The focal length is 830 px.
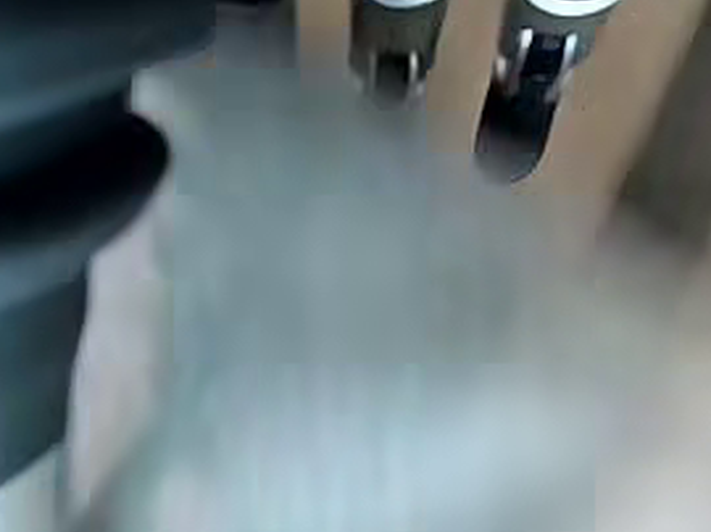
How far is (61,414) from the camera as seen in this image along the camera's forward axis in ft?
0.19

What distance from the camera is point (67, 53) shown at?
4.4cm

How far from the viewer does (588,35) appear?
0.13 metres

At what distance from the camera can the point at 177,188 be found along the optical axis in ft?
0.38

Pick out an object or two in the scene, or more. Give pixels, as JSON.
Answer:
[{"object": "cushion", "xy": [470, 375]}]

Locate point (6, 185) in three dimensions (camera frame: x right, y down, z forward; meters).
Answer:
(-0.020, -0.005, 0.047)

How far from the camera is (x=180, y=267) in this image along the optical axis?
0.11 metres

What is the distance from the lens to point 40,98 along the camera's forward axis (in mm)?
44

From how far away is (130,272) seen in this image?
0.11 meters

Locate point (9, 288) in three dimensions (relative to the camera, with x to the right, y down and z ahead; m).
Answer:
(-0.020, 0.001, 0.046)

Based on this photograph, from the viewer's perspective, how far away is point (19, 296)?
0.156ft
